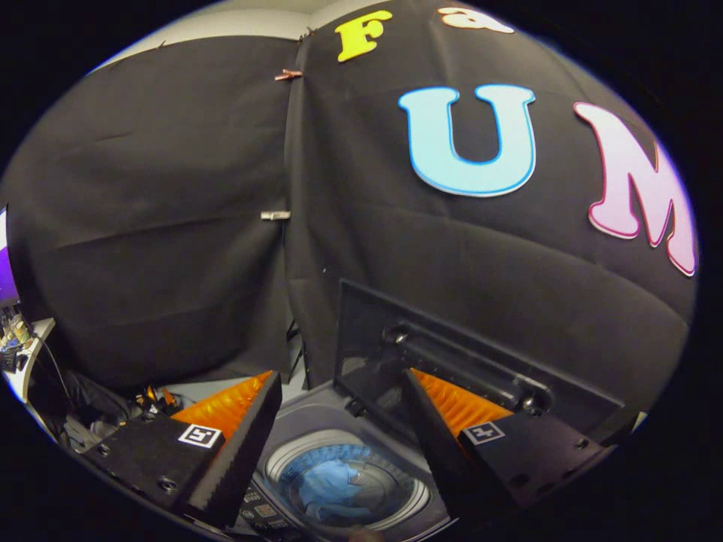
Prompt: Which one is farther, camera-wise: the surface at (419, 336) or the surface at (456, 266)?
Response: The surface at (456, 266)

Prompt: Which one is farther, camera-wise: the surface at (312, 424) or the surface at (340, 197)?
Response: The surface at (340, 197)

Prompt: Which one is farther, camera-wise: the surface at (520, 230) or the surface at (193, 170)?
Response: The surface at (193, 170)

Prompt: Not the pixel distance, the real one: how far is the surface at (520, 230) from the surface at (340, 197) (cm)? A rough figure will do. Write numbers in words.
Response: Fifty-one centimetres

